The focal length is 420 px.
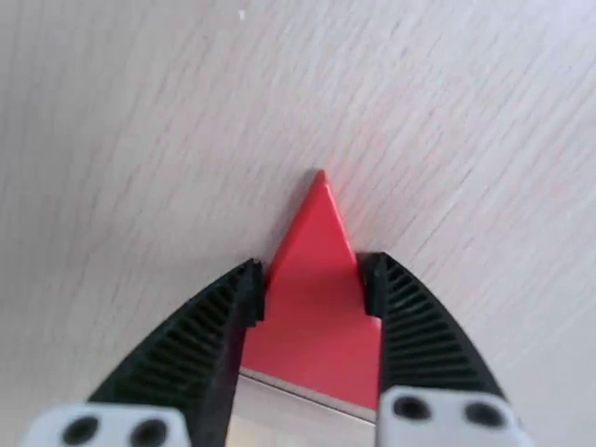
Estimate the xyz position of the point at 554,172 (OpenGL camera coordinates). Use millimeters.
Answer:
(68, 12, -110)

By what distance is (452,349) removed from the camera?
90 mm

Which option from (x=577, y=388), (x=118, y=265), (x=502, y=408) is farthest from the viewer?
(x=577, y=388)

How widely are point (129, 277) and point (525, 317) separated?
0.400 ft

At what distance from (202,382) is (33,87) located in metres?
0.078

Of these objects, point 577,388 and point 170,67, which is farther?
point 577,388

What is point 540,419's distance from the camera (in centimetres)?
15.4

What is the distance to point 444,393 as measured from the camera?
0.079 meters

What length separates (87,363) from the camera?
0.142 meters

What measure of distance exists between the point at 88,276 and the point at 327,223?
0.074 m

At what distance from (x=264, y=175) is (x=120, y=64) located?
0.042 meters

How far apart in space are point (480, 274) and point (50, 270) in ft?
0.416

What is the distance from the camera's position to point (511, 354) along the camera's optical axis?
5.47 inches

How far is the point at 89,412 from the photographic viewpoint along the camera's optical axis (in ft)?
0.248

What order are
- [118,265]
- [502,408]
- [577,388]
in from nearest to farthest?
[502,408] < [118,265] < [577,388]

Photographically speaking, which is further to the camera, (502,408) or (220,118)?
(220,118)

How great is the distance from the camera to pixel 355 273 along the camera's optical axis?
122 millimetres

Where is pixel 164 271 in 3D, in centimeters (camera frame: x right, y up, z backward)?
(-3.8, -1.6, -12.6)

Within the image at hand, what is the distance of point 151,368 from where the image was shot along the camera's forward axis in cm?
8.9

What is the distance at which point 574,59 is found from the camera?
9.8cm

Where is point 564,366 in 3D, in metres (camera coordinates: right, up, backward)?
(0.091, -0.050, -0.142)

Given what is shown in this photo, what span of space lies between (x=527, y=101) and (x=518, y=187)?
2.2 cm

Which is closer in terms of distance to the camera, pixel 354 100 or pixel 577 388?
pixel 354 100
